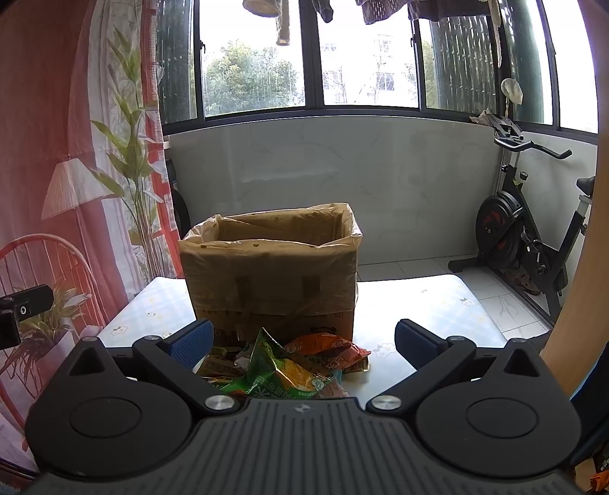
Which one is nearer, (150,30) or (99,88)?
(99,88)

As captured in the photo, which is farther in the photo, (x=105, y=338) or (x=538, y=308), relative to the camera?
(x=538, y=308)

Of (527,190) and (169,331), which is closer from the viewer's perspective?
(169,331)

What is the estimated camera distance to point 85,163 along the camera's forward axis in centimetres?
55.7

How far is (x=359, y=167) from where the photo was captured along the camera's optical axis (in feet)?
5.522

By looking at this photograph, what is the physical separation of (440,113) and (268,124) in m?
1.166

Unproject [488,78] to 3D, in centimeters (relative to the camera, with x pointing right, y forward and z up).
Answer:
(146.7, 158.0, 137.3)

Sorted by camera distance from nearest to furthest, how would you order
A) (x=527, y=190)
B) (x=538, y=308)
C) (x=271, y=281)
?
(x=271, y=281) < (x=538, y=308) < (x=527, y=190)

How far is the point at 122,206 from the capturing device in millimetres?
737

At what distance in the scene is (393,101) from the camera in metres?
1.648

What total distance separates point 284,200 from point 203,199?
521mm

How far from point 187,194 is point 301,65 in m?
1.118

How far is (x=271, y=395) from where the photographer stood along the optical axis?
32.0cm

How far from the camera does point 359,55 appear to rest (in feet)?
4.987

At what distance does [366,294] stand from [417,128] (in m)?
1.377

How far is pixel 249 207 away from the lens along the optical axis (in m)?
1.758

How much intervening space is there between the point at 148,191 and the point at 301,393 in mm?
854

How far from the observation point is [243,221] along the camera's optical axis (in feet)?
2.051

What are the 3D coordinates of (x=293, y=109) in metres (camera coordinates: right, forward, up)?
(-0.058, 1.648, 0.907)

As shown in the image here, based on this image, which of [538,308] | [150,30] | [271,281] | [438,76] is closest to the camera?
[271,281]

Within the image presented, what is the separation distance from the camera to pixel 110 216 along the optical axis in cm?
68.2

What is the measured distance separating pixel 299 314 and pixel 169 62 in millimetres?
1987

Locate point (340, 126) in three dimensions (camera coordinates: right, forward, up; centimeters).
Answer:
(22.7, 157.7, 75.2)
